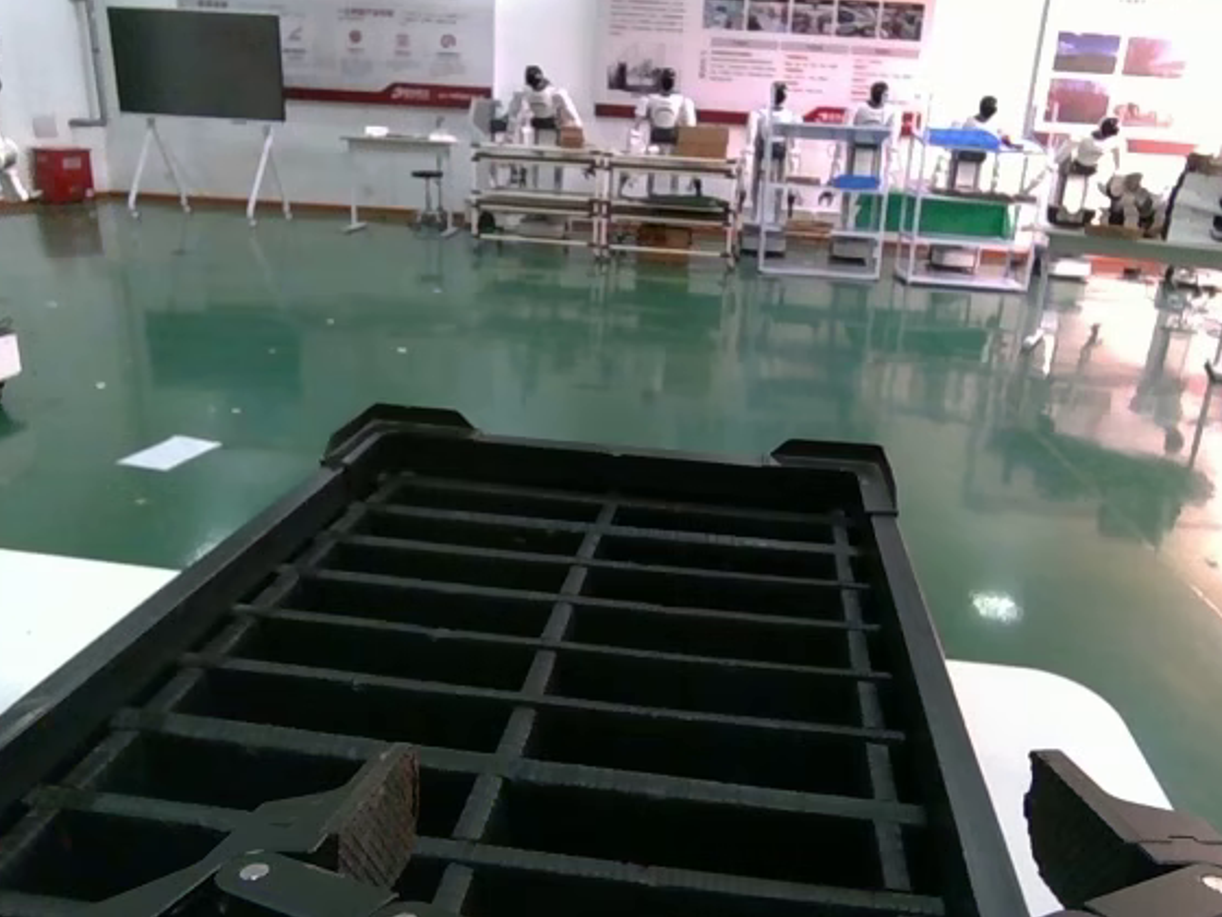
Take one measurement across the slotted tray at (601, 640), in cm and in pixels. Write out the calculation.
Physical size ~ 33.6 cm
Edge pixels: (68, 662), (943, 662)
Size in the image = 943 - 68 = 875 px
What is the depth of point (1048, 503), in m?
2.762
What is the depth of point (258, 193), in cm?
726.3
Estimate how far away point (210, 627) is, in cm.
37.8
